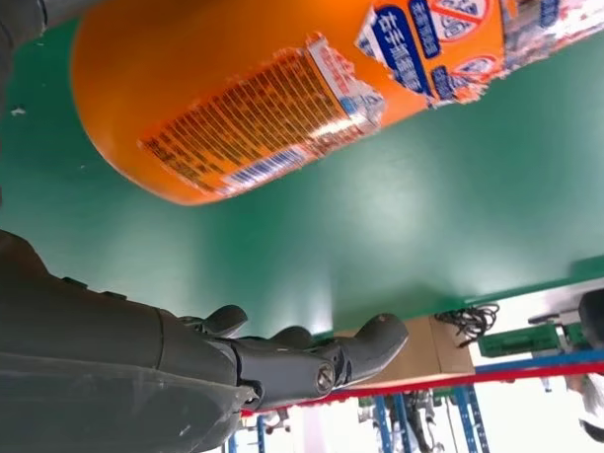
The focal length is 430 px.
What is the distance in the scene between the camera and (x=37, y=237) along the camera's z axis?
0.340 m

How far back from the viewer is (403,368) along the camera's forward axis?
2.586 feet

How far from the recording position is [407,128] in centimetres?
26.5

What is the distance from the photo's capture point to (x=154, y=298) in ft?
1.684

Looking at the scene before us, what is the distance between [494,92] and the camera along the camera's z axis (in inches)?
9.54

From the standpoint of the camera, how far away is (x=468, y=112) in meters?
0.255

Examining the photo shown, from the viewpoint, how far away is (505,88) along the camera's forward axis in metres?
0.240

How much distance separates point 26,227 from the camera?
32.2 centimetres
